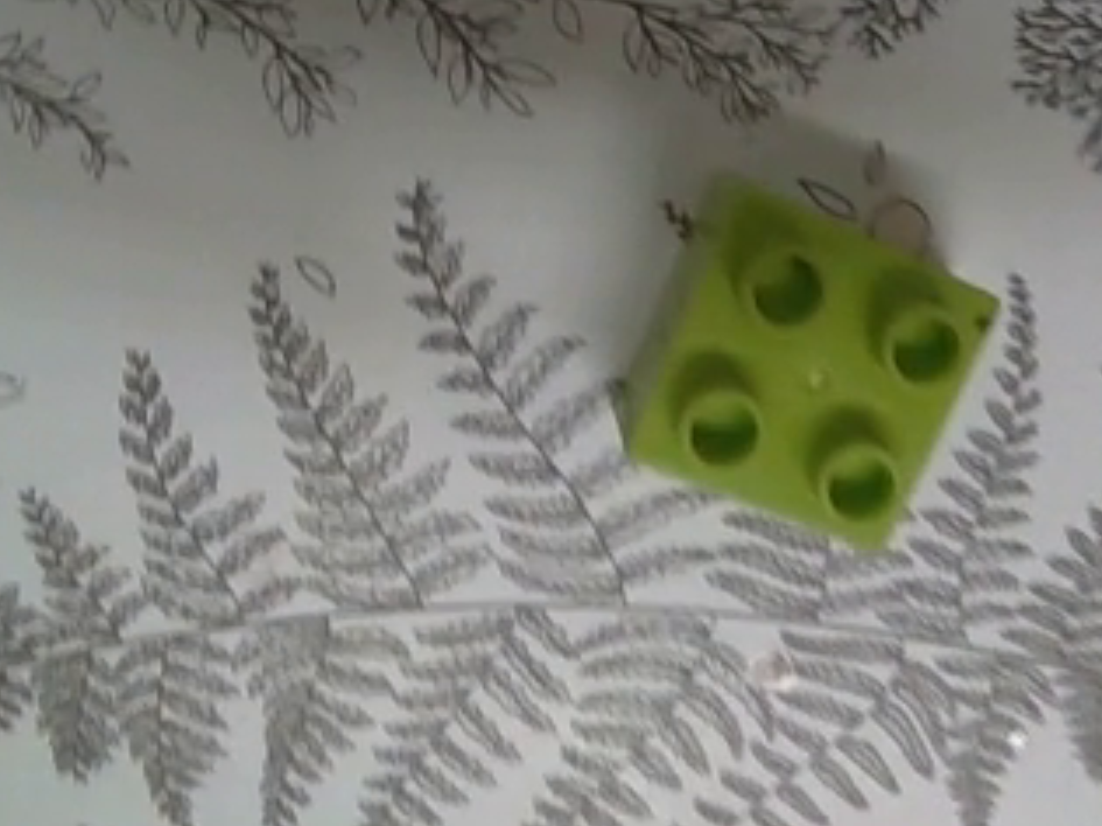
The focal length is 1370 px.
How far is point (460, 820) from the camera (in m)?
0.175
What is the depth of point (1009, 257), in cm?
16.5
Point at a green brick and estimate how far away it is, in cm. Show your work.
Pixel: (806, 355)
Edges: (746, 503), (860, 232)
Size in the image = √((860 − 746)² + (503 − 232)²) = 294 px
Actual size ≈ 3.1 cm
Depth = focal length × actual size / size in the image = 1370 × 3.1 / 294 = 14.4 cm
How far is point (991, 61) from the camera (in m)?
0.158
